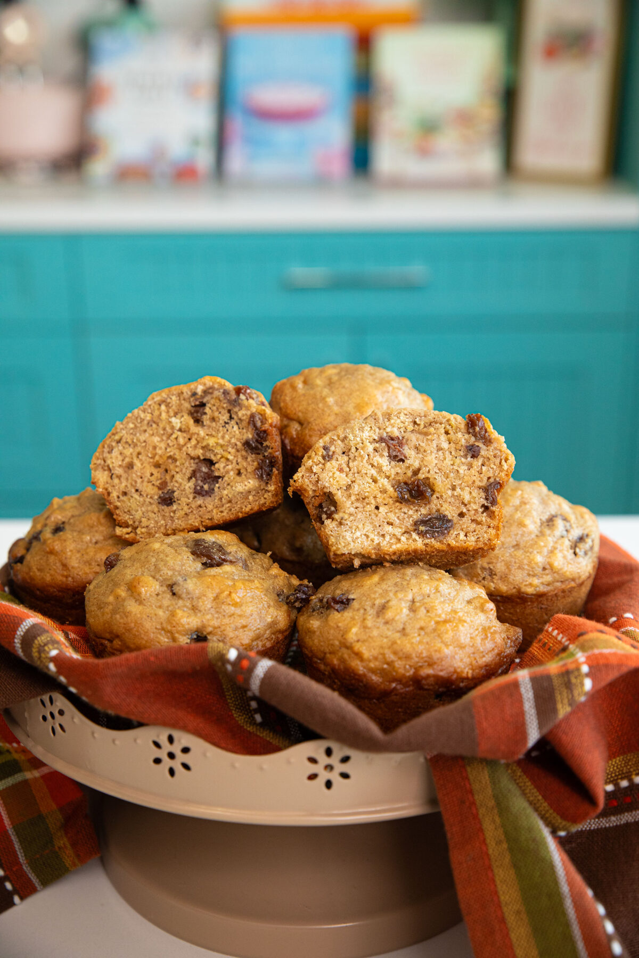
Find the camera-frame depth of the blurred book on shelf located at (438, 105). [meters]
2.15 meters
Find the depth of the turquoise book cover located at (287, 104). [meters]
2.15 meters
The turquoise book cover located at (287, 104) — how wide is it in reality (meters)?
0.20 meters
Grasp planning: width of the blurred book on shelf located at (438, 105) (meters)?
0.21 meters
